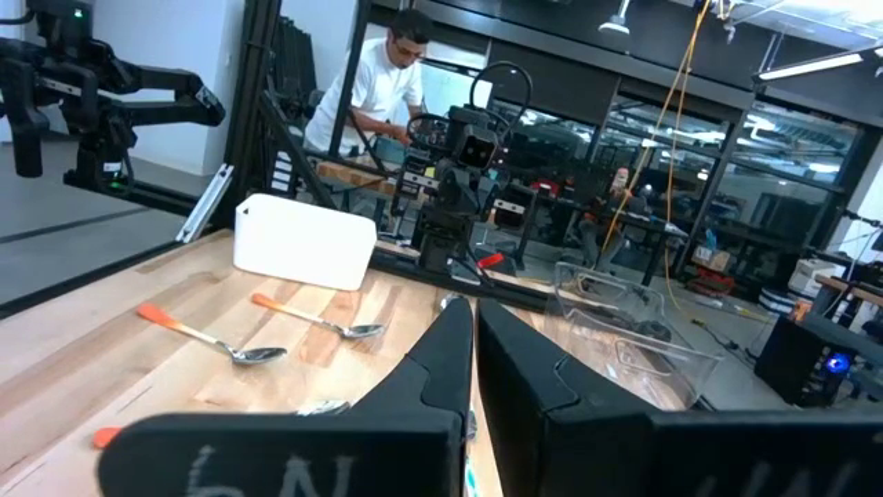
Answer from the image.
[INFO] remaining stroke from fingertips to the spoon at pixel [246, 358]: 0.231 meters
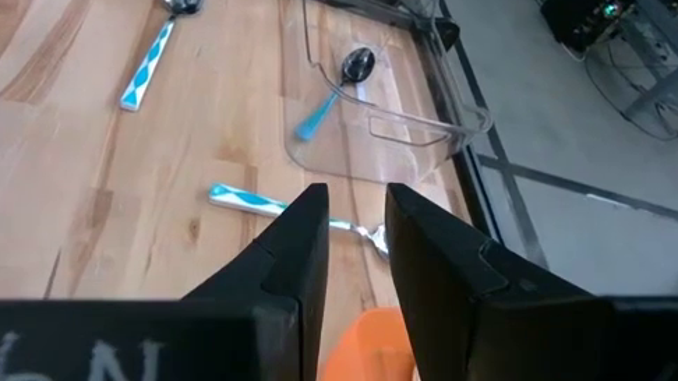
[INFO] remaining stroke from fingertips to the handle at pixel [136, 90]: 0.280 meters
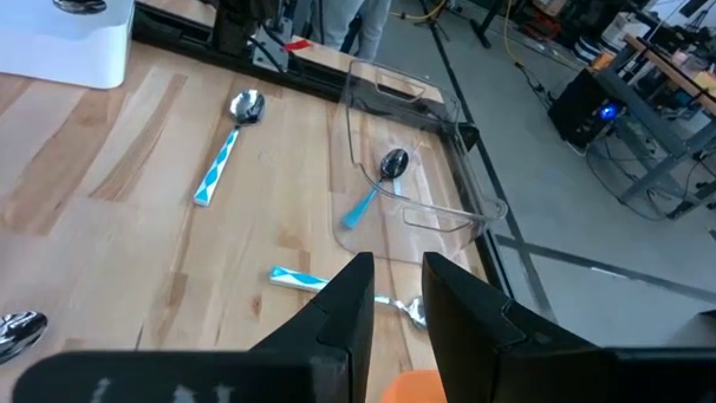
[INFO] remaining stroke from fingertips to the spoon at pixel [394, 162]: 0.420 meters
